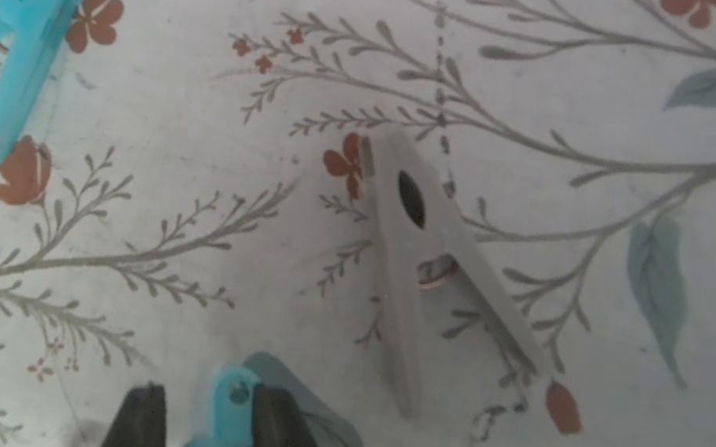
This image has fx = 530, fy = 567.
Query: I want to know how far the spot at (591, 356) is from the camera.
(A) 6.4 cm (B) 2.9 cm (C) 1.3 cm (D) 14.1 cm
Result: D
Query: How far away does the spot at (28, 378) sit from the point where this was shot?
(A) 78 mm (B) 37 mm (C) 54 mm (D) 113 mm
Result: D
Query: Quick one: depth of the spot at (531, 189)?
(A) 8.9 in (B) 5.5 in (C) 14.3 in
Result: B
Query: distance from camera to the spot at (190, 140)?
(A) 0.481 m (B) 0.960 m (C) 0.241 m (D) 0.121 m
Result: D
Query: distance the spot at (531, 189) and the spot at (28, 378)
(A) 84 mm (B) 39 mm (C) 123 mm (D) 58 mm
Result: C
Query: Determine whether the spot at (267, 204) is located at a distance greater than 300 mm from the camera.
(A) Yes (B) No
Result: B
